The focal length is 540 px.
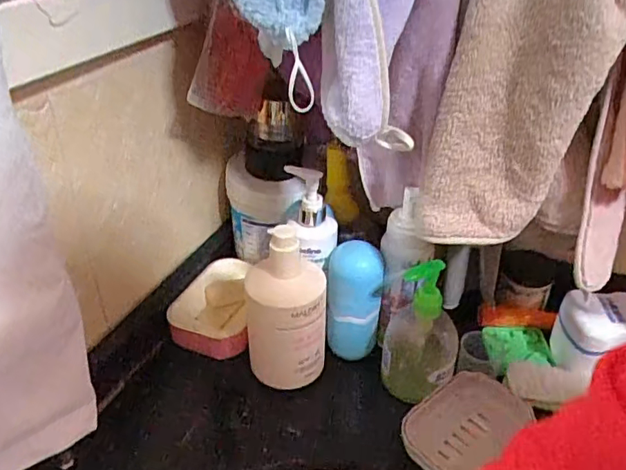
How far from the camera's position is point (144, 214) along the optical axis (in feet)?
1.827

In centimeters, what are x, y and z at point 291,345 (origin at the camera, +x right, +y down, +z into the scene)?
(-2.0, 10.4, 50.3)

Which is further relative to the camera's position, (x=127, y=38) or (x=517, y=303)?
(x=517, y=303)

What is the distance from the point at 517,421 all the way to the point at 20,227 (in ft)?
1.465

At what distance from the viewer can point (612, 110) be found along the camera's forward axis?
393mm

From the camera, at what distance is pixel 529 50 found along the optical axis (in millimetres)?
385

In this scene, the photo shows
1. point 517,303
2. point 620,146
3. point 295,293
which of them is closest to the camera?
point 620,146

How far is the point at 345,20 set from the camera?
36.5 centimetres

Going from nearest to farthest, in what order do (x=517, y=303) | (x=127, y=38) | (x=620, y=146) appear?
(x=620, y=146)
(x=127, y=38)
(x=517, y=303)

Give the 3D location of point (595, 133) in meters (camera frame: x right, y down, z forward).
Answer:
(0.215, -0.077, 0.408)

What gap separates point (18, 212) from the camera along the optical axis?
0.319 meters

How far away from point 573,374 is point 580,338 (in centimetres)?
3.7

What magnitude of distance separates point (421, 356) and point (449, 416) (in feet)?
0.191

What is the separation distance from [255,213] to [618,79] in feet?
1.243

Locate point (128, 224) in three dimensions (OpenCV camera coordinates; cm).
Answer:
(-18.5, -1.1, 54.0)

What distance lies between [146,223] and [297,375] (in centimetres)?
22.1

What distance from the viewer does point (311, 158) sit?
623mm

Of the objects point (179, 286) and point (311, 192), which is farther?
point (179, 286)

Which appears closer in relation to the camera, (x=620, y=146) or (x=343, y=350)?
(x=620, y=146)

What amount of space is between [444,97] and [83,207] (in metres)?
0.325

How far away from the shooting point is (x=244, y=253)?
2.166 feet

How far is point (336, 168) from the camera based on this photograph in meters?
0.583

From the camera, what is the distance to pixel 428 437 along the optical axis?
1.590ft
